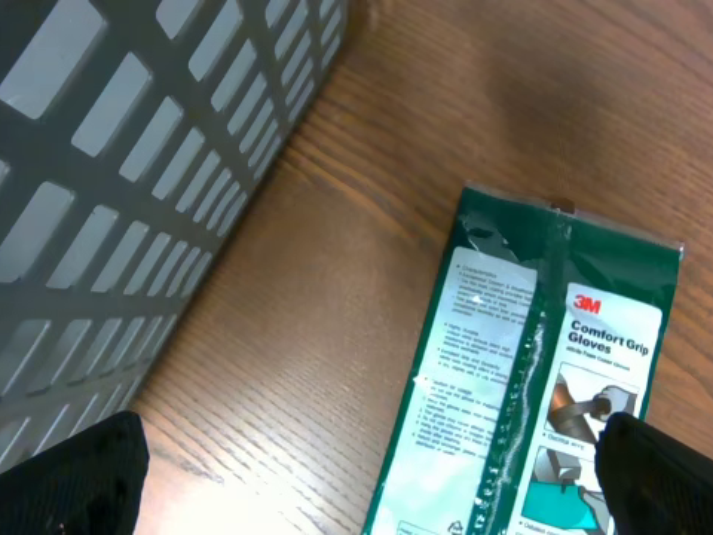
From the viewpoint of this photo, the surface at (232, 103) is 18.7 cm away.
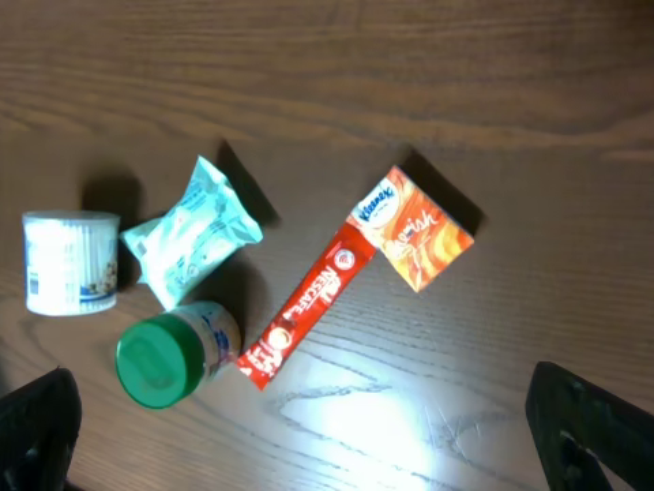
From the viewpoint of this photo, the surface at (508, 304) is 31.4 cm away.
